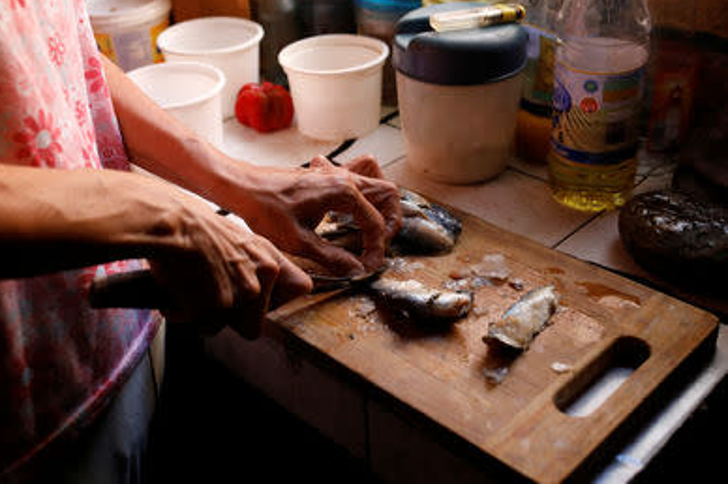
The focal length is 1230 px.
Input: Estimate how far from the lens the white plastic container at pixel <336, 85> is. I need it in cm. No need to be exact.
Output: 132
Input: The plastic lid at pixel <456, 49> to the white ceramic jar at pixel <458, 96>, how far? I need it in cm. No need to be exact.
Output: 5
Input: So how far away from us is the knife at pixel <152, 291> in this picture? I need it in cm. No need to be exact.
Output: 92
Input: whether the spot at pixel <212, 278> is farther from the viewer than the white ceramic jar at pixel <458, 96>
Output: No.
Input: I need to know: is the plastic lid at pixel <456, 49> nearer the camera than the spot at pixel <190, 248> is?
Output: No.
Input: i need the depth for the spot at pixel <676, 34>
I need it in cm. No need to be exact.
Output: 118
